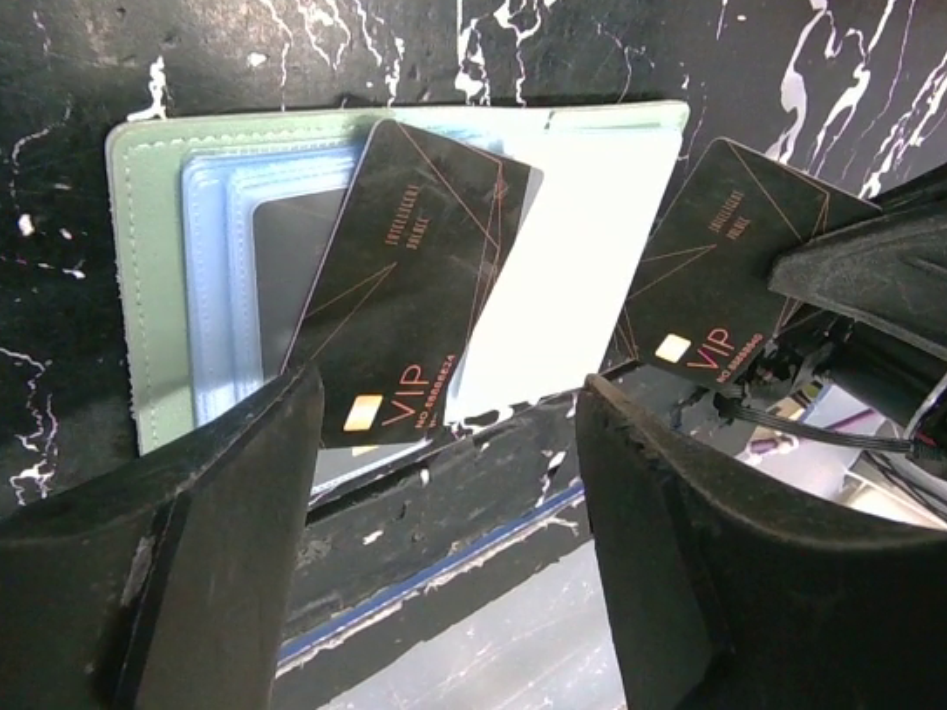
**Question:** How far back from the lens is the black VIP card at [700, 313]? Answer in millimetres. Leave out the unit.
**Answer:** 229

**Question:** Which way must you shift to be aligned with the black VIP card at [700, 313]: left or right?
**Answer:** right

